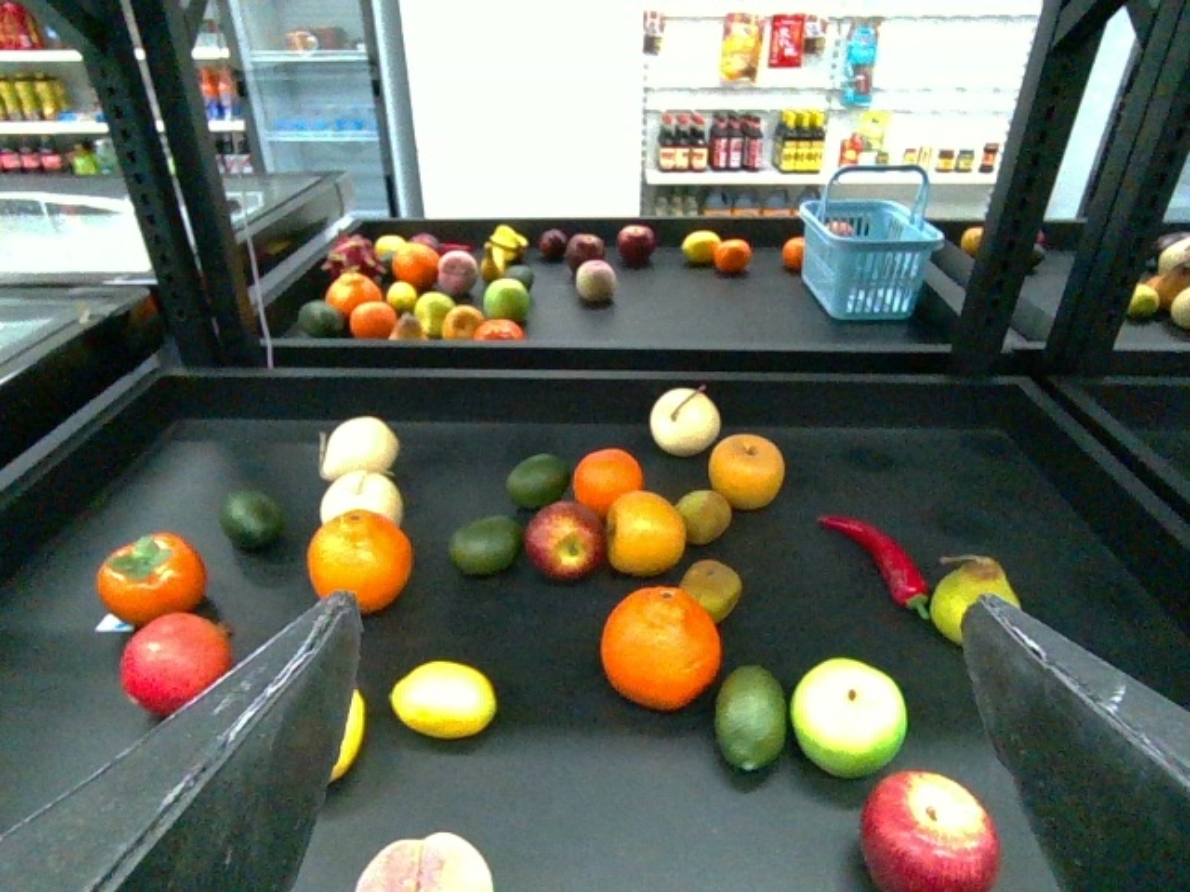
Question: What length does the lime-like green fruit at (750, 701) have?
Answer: 7.7 cm

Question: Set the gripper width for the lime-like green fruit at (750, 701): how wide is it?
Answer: 5.3 cm

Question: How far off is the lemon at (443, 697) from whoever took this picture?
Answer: 57.4 cm

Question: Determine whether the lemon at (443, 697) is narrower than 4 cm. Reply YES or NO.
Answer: NO

